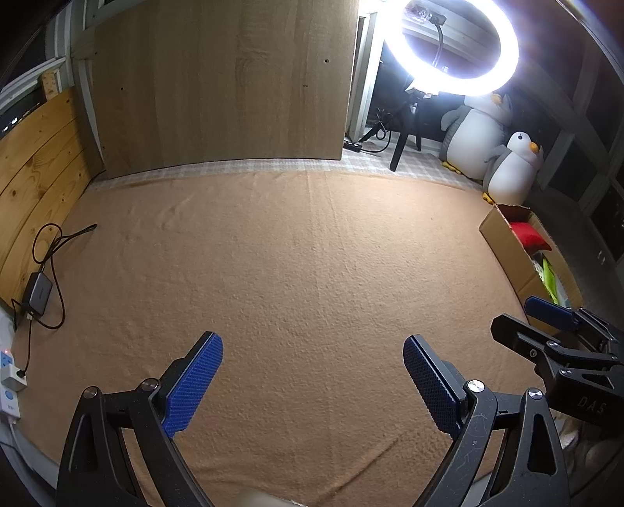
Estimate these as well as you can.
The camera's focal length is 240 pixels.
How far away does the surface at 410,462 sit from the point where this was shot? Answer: 6.4 in.
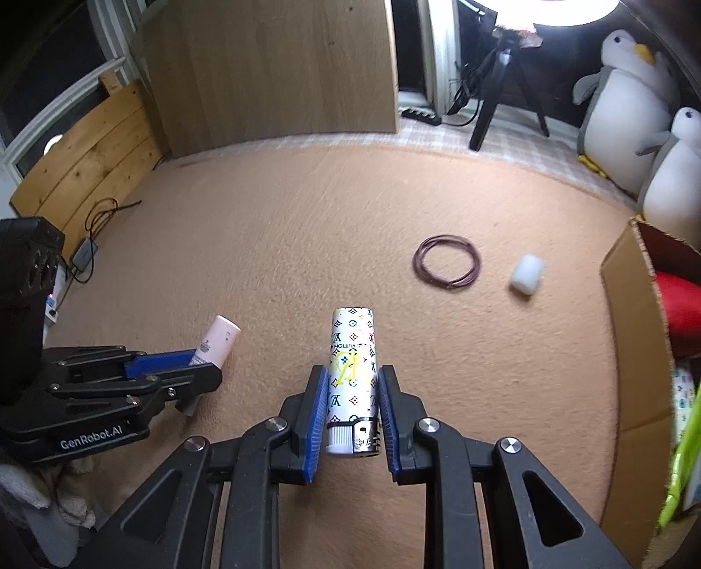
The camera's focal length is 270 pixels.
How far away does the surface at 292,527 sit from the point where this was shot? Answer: 4.8 in.
